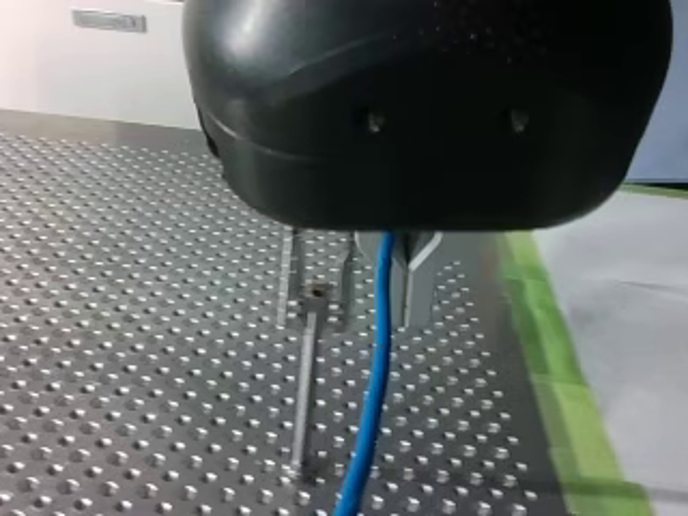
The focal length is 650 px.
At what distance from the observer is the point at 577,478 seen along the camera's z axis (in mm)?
382

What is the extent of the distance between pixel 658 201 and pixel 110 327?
610 millimetres

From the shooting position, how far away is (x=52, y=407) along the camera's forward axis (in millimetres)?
383

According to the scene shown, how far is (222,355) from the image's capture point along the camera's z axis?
43.7cm

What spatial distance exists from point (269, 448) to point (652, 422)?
10.10 inches

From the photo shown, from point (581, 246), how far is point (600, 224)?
0.062 metres

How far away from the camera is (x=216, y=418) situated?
389 millimetres

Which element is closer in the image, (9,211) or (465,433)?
(465,433)

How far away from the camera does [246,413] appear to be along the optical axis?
39.4cm

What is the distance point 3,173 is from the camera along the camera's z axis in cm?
60.5

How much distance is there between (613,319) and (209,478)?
13.90 inches

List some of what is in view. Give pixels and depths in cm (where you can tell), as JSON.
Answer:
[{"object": "blue cable", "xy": [379, 355]}, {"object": "clip", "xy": [308, 364], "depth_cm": 32.1}]

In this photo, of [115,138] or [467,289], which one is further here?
[115,138]

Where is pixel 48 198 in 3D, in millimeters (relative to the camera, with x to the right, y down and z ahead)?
(-258, -51, 578)

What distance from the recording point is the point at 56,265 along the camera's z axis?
0.497 m

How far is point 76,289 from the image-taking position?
0.477 meters

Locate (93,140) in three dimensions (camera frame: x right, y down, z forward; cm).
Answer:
(-25.8, -12.1, 68.5)
